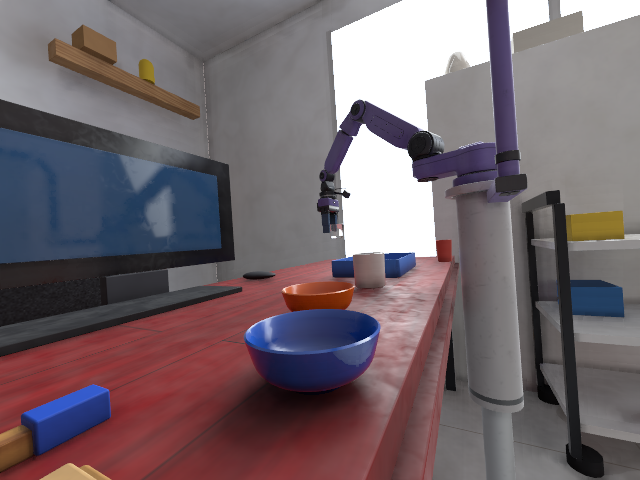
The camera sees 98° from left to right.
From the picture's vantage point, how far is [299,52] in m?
2.817

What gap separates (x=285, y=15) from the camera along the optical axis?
283.4cm

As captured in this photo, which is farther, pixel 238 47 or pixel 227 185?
pixel 238 47

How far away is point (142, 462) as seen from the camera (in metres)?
0.176

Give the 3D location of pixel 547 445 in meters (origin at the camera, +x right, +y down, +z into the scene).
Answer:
(0.907, 0.819, 1.104)

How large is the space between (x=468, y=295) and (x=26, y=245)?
3.227 ft

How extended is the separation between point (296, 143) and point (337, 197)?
2.467 feet

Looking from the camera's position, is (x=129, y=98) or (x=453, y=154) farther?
(x=129, y=98)

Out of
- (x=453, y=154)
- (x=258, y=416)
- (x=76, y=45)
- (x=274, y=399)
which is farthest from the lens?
(x=76, y=45)

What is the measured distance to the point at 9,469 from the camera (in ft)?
0.583

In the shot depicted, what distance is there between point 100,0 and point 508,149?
3.642 metres

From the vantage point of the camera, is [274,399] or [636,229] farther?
[636,229]

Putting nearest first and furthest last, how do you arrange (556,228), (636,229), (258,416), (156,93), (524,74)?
(258,416) → (556,228) → (636,229) → (524,74) → (156,93)

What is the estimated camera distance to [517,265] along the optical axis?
1487 millimetres

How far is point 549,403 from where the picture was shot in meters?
1.361

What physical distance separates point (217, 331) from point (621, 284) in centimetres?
180.2

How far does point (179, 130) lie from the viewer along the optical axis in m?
3.108

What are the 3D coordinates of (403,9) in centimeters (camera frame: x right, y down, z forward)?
(70.3, -194.0, 233.1)

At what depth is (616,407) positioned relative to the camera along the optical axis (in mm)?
1049

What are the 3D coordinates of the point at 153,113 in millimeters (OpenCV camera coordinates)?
(-1715, -1303, 2853)

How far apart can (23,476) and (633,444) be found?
1798 millimetres

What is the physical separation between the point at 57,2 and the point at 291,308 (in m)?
3.357

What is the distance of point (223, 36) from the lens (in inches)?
120.49
